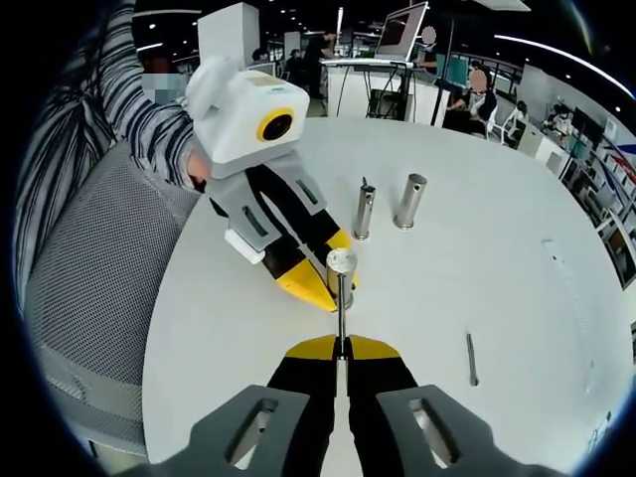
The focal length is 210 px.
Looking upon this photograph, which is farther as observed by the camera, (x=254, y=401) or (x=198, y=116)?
(x=198, y=116)

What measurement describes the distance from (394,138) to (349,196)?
0.249 m

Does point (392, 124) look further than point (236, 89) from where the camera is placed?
Yes

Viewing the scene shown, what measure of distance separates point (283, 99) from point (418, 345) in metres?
0.210

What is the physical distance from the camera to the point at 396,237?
0.233 m

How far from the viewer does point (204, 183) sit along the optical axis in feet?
0.505

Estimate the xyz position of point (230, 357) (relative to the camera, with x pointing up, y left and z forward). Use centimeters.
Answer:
(-9.9, 8.7, 14.7)

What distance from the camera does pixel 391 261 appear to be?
212mm

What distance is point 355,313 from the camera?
177 mm

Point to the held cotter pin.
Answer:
(340,316)

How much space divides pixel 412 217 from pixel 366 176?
0.115 m

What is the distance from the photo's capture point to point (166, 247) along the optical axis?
0.770 ft

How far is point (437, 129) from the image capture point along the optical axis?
1.624 feet

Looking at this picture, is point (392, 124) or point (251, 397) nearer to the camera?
point (251, 397)

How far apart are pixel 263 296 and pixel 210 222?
0.141 metres

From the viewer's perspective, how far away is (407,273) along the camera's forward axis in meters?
0.203

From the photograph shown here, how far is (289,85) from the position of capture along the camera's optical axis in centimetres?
10.6

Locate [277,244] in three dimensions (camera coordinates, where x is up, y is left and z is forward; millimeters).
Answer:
(-1, 37, 142)
